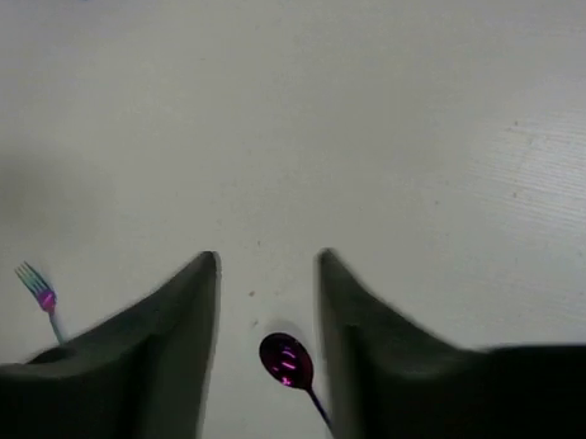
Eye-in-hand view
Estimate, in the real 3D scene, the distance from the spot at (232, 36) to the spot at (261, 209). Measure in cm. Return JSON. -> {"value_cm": 19}
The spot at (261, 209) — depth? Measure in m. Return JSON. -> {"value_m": 0.47}
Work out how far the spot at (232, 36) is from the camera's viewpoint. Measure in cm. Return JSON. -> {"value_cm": 51}
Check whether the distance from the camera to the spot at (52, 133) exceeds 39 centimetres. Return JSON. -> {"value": true}
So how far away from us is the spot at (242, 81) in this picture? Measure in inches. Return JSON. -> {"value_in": 20}
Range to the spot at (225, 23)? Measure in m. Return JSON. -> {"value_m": 0.52}
